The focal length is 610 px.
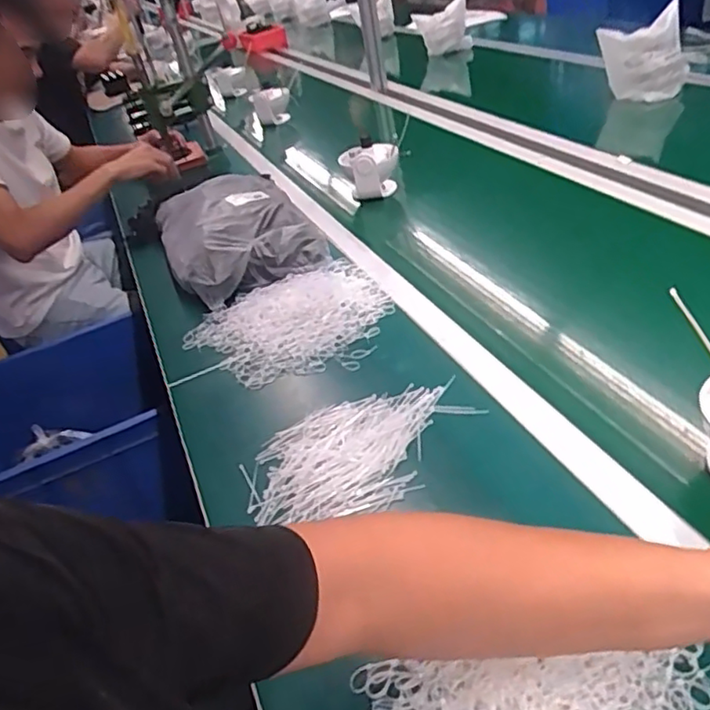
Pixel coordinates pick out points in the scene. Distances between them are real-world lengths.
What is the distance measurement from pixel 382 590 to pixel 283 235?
747mm

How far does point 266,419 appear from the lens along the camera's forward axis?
2.469 feet

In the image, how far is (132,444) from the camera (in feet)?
3.565

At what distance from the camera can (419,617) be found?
383mm

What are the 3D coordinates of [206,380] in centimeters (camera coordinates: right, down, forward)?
(-20.4, 3.5, 84.0)

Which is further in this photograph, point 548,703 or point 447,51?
point 447,51

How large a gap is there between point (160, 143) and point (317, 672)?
1290 mm

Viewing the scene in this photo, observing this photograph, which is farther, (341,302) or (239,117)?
(239,117)

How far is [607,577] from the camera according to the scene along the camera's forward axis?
380 mm

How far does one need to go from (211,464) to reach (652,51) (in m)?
1.248

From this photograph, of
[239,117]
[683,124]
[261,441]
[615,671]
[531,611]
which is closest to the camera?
[531,611]

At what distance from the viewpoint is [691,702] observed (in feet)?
1.377

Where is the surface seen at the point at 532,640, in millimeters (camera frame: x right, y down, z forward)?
(113, 182, 390)

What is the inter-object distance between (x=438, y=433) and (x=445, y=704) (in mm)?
293

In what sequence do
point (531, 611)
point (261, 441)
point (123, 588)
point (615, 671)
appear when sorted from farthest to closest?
point (261, 441) → point (615, 671) → point (531, 611) → point (123, 588)

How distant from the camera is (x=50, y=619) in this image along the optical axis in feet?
0.802

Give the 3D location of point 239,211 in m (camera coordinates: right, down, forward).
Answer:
(-0.197, -0.243, 1.046)

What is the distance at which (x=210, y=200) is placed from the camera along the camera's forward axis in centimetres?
108.5

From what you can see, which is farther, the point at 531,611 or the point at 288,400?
the point at 288,400

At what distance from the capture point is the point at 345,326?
0.859 meters

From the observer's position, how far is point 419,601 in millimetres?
382

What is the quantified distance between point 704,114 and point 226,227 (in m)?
1.087

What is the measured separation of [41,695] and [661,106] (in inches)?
60.31
